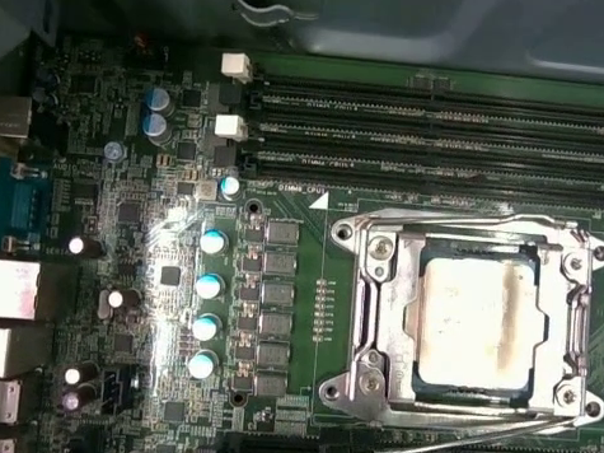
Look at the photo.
What's the depth to the surface at <256, 327>? No need to be exact. Answer: about 17 centimeters
How far from the camera would you say the surface at <600, 209> is? No need to be exact. Answer: about 18 centimeters
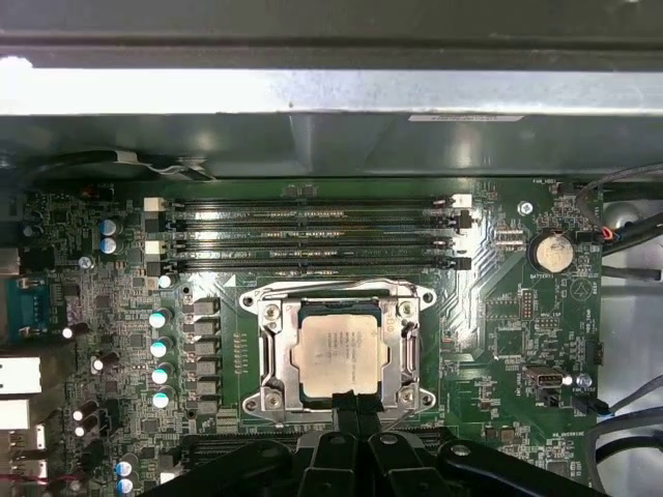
What's the depth to the surface at <34, 386>? No need to be exact. Answer: about 19 centimeters
How far from the camera would you say the surface at <296, 207> is? No need to be exact. Answer: about 21 centimeters
